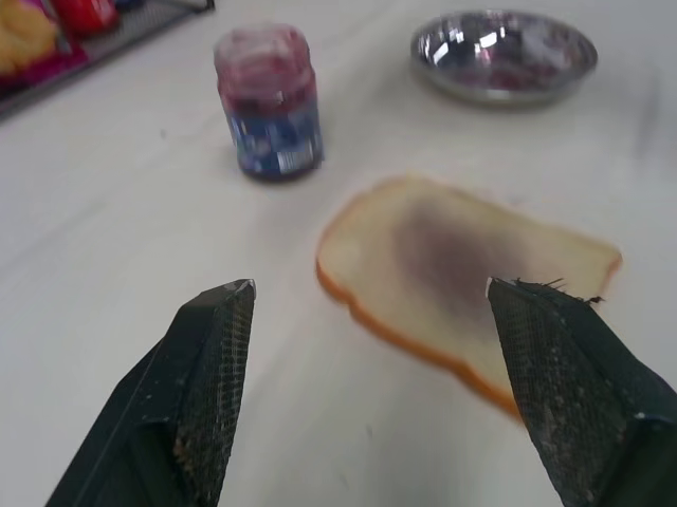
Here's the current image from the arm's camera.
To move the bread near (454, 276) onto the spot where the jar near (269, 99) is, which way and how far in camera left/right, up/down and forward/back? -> left 9.4 cm / up 9.4 cm / forward 1.9 cm
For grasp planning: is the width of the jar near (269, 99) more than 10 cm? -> no
